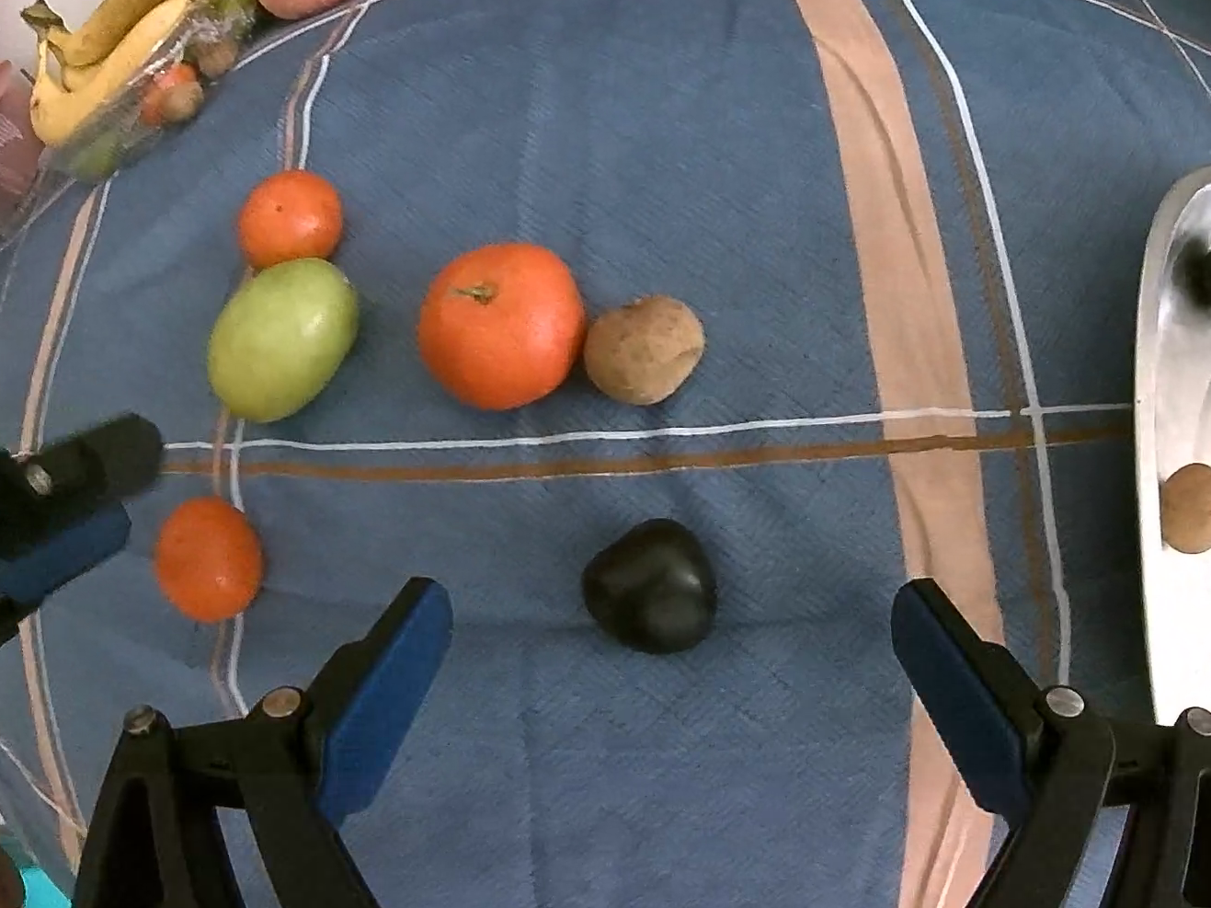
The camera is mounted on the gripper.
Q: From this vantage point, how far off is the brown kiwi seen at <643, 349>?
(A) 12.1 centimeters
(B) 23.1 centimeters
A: A
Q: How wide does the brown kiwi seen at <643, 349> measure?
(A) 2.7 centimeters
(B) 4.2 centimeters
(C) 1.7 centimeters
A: A
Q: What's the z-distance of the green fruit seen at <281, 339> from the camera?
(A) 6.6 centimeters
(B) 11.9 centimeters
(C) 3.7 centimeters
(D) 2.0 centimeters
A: B
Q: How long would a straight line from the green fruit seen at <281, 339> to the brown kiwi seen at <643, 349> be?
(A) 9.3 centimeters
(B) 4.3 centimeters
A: A
